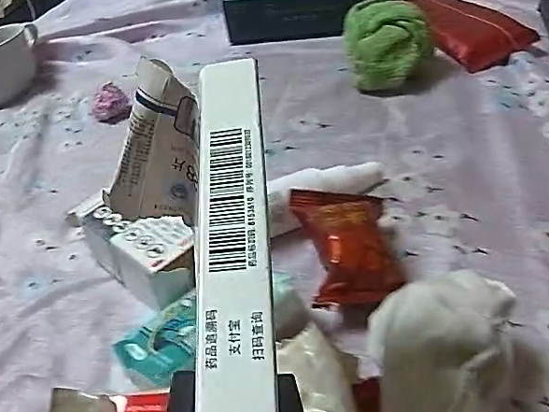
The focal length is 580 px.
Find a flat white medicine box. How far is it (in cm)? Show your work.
Pixel: (232, 268)
Endpoints: (197, 308), (271, 306)
Span in pixels = √((271 − 197)² + (308 − 306)²) = 74 px
Physical span ≈ 1.4 cm
Depth = focal length × physical span / span in pixels = 580 × 1.4 / 74 = 11.0 cm
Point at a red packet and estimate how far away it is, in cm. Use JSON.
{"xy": [349, 249], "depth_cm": 26.2}
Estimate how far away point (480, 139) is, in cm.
35.8
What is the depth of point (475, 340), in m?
0.187
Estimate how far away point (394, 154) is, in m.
0.361
